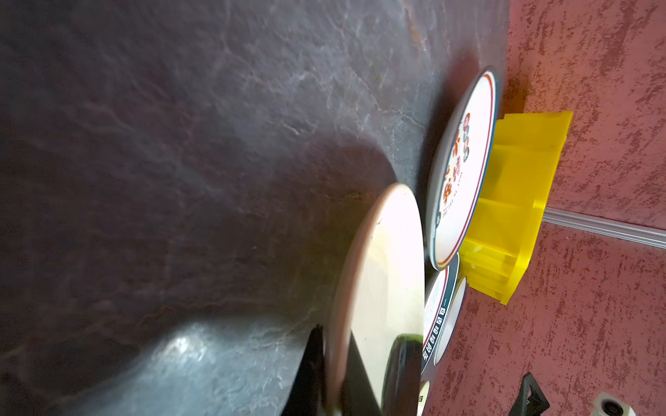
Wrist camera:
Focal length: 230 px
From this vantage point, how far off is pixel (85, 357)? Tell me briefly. The camera sees pixel (85, 357) at a depth of 6.1 cm.
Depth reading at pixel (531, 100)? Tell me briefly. Pixel (531, 100) is at a depth of 45.6 cm.
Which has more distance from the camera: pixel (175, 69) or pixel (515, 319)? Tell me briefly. Given pixel (515, 319) and pixel (175, 69), the farther one from the lens is pixel (515, 319).
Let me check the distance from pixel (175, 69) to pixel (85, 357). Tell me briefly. distance from pixel (175, 69) to pixel (85, 357) is roughly 7.4 cm
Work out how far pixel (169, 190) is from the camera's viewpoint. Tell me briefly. The distance from the camera to pixel (169, 190) is 6.6 cm.
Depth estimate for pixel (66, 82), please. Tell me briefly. Pixel (66, 82) is at a depth of 4.8 cm.
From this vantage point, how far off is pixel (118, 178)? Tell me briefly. Looking through the camera, pixel (118, 178) is about 5.8 cm away.
